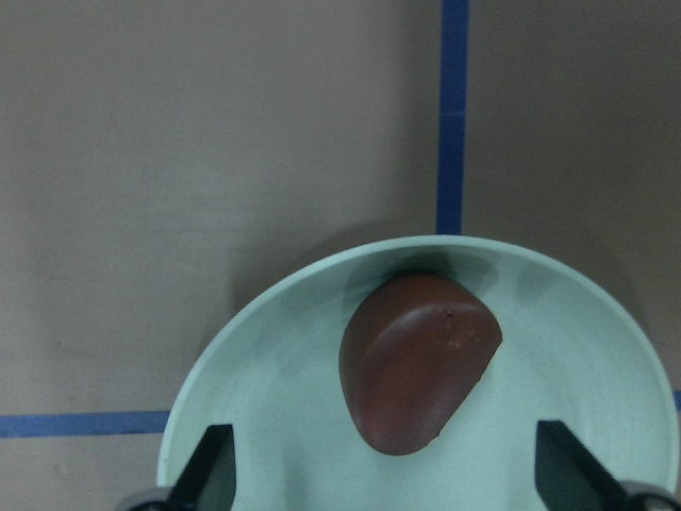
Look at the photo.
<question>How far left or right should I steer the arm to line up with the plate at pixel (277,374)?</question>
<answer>Left: 39 millimetres.</answer>
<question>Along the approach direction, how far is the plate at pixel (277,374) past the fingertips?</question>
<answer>Roughly 35 millimetres.</answer>
